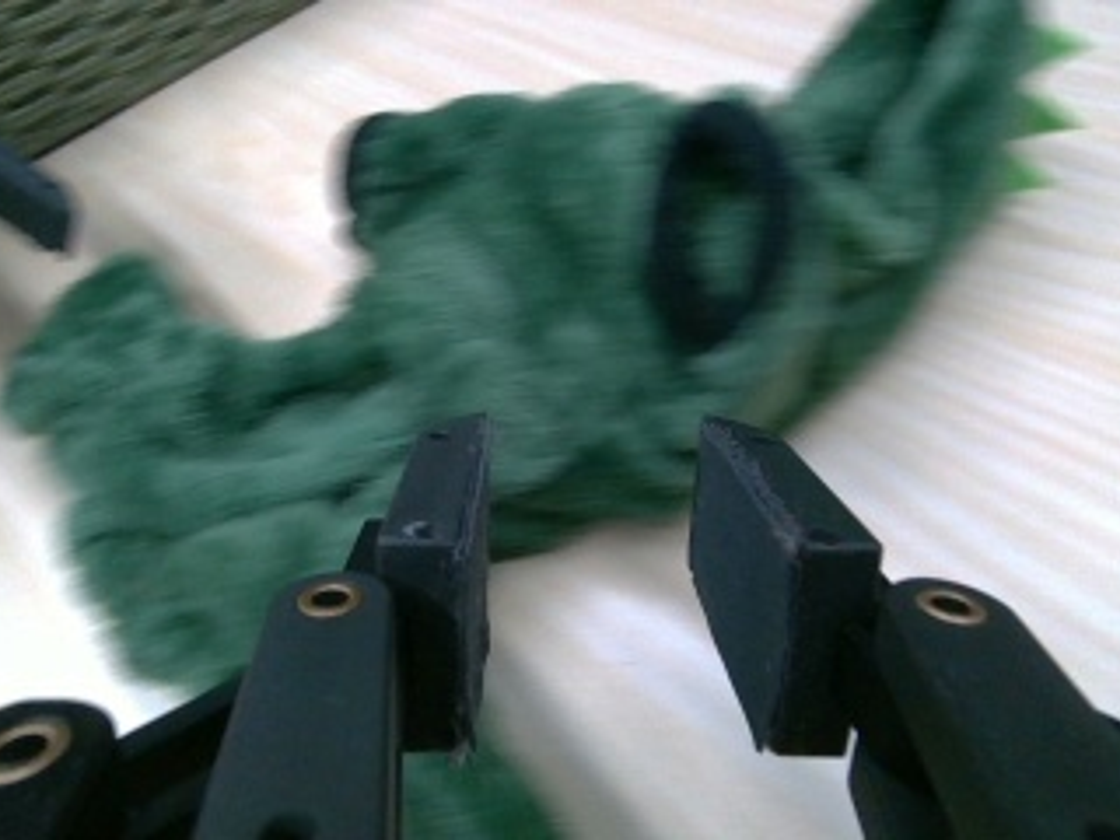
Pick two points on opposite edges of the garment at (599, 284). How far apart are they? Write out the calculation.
Real span: about 31.0 cm
Opposite edges: (69, 484), (1052, 115)
Span in the image = sqrt((1052 - 69)^2 + (484 - 115)^2) = 1050 px
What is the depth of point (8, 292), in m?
0.28
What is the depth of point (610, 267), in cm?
17.9
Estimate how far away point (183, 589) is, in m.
0.17
